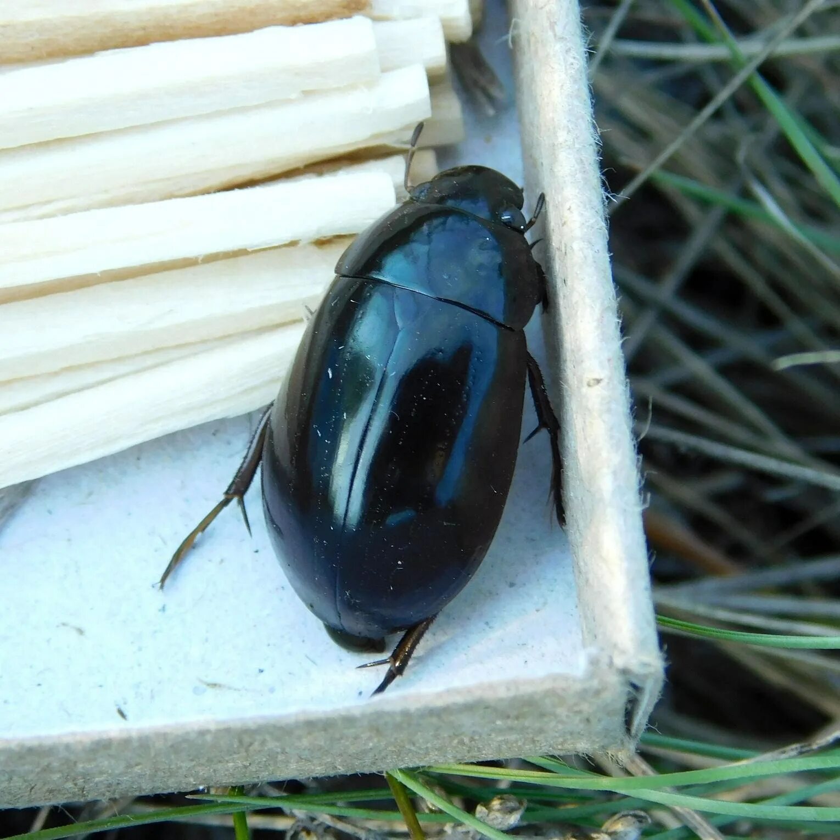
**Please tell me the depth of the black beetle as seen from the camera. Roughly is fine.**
~4 cm

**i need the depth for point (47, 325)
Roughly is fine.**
~5 cm

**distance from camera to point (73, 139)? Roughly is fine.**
~5 cm

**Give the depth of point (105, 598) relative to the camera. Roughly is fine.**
~5 cm

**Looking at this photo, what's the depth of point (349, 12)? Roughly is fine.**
~5 cm

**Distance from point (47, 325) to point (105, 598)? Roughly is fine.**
~1 cm

